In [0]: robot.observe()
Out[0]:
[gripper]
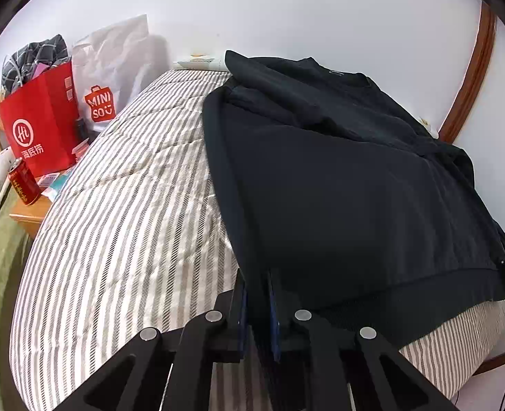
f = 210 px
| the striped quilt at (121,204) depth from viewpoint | 14.2 cm |
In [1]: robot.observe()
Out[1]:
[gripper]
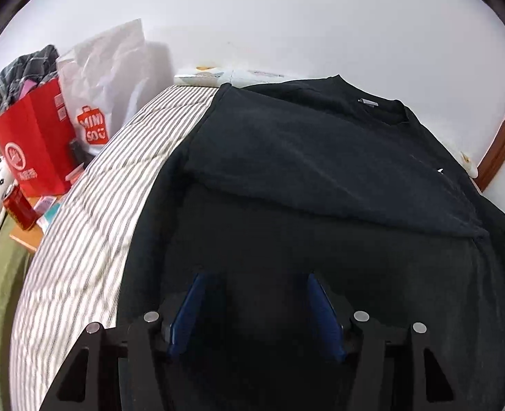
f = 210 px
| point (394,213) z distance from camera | 17.5 cm |
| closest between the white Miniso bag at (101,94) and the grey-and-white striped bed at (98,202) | the grey-and-white striped bed |
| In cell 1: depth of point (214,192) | 17.3 cm |
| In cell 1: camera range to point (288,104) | 28.8 cm |
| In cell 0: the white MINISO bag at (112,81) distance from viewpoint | 33.2 cm |
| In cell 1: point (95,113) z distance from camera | 30.9 cm |
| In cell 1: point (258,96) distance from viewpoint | 29.5 cm |
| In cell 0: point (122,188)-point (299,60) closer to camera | point (122,188) |
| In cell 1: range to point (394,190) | 19.7 cm |
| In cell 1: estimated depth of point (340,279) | 13.6 cm |
